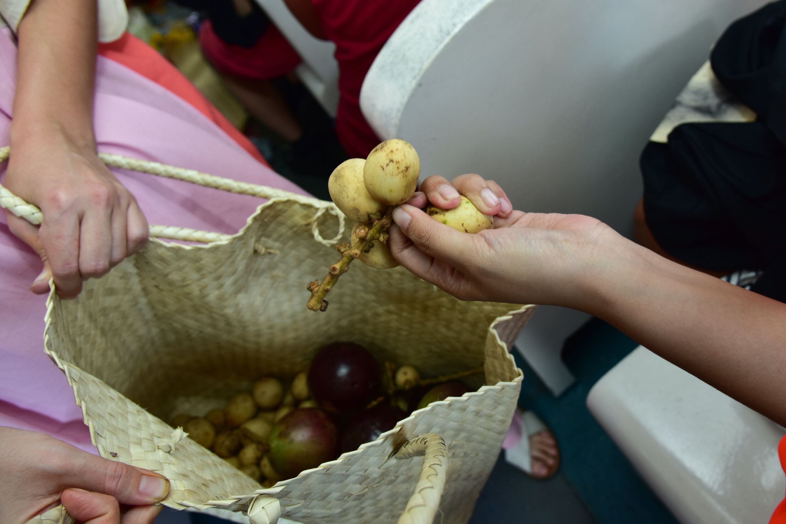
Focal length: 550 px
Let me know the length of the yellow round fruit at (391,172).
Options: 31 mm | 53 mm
53 mm

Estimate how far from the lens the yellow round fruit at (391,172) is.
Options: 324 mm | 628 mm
324 mm

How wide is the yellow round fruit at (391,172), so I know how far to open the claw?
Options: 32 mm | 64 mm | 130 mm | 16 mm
32 mm

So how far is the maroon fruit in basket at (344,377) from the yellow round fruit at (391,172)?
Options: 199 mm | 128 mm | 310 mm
199 mm

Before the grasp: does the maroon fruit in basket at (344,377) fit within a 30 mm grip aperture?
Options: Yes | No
No

